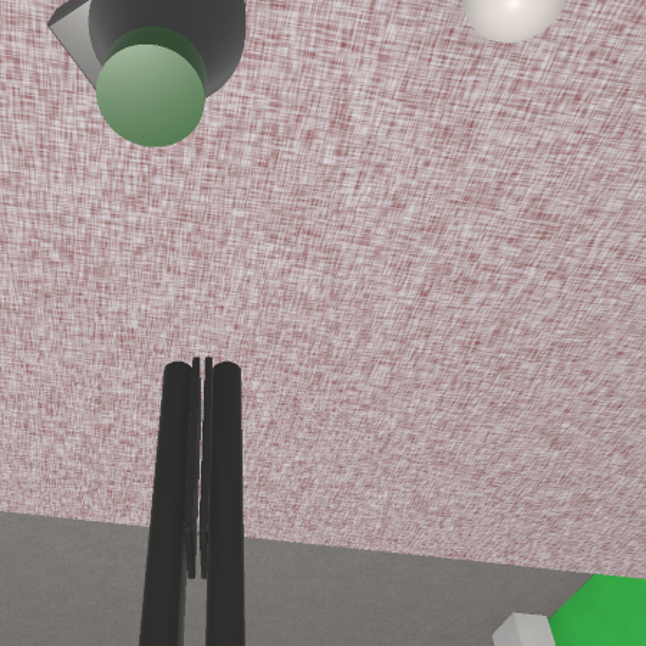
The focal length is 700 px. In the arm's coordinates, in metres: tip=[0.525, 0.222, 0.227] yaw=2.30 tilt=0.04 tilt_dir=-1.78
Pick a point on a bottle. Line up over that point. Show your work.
Bottle: pixel (165, 40)
Where the gripper would land: (230, 9)
Error right in the image ≈ -0.014 m
Error up in the image ≈ 0.045 m, after correcting for the viewing angle (in raw pixels, the point is below the landing spot)
Image right, in the arm's axes = (cos(yaw), sin(yaw)) = (cos(2.30), sin(2.30)) = (-0.666, 0.746)
Image up, in the arm's axes = (-sin(yaw), cos(yaw)) = (-0.746, -0.666)
Move = error right × image right + error up × image up = -0.014 × (-0.666, 0.746) + 0.045 × (-0.746, -0.666) = (-0.024, -0.040) m
New position = tip + move = (0.525, 0.222) + (-0.024, -0.040) = (0.501, 0.182) m
Length of the move = √((-0.024)² + (-0.040)²) = 0.047 m
Lined up before moving (within 0.02 m)? 0.047 ≥ 0.02, so no
